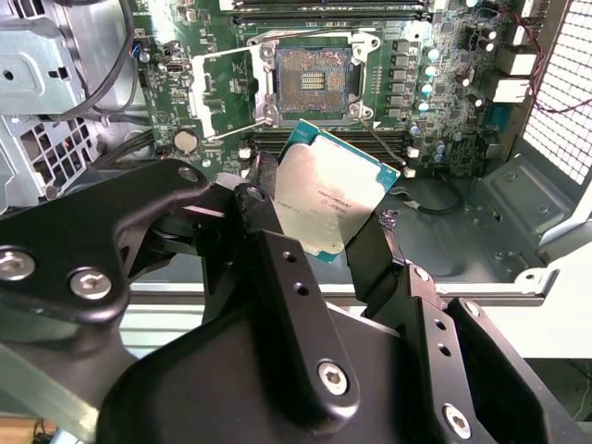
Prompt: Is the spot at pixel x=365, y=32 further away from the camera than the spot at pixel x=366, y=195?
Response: yes

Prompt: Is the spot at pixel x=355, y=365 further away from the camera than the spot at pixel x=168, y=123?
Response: no

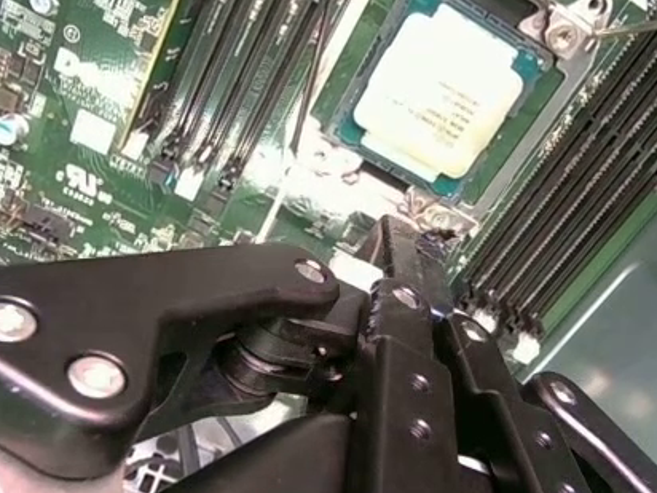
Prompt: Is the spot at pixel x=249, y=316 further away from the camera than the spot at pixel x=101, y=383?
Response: yes

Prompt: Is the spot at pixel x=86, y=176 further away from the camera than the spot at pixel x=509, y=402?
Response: yes

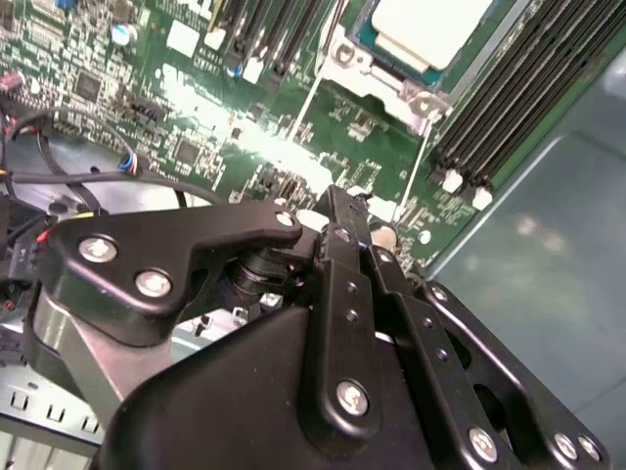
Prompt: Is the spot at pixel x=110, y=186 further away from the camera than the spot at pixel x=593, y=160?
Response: yes

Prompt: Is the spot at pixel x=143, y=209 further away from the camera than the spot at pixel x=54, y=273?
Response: yes

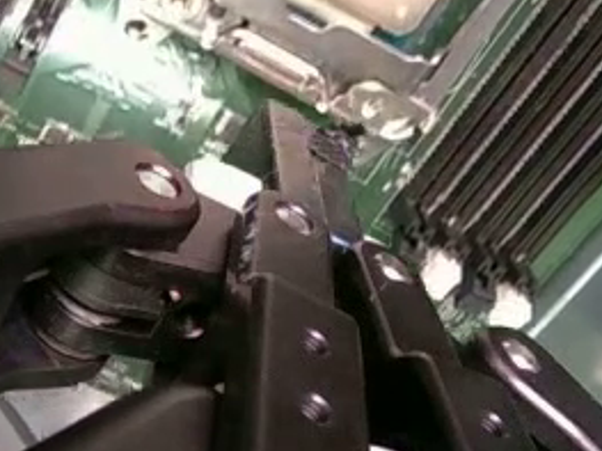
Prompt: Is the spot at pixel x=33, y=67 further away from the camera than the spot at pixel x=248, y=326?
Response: yes

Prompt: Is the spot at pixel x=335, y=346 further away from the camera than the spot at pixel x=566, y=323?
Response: no

